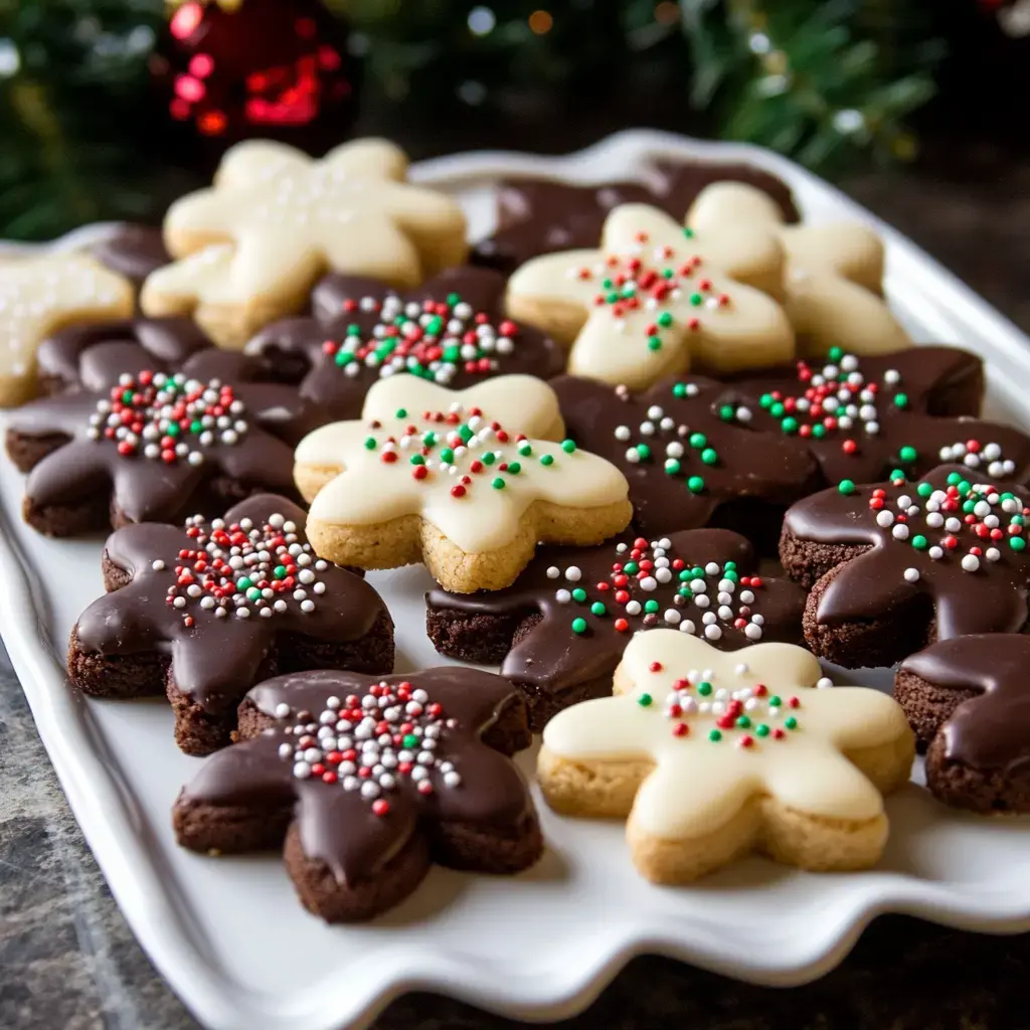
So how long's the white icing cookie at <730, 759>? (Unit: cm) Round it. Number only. 6
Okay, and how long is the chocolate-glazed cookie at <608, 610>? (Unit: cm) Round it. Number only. 7
